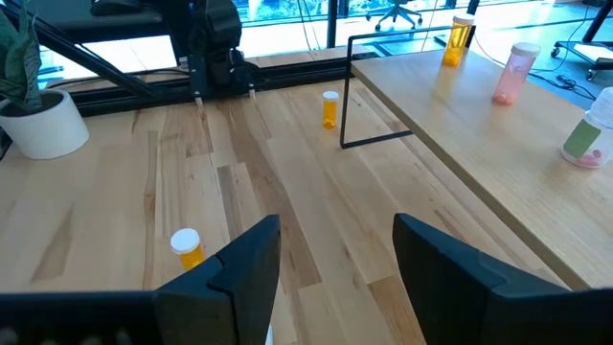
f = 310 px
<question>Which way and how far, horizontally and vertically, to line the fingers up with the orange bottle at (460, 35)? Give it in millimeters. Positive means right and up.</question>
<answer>(175, 81)</answer>
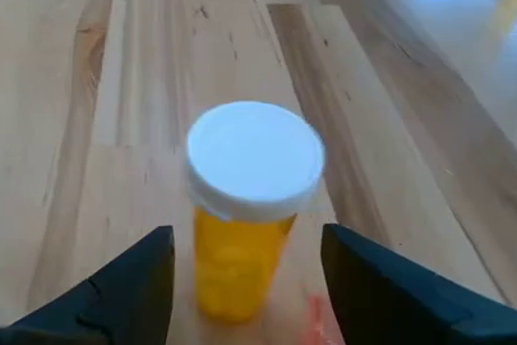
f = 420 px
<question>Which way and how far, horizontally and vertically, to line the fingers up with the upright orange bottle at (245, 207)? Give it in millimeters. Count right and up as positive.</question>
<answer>(-5, 24)</answer>
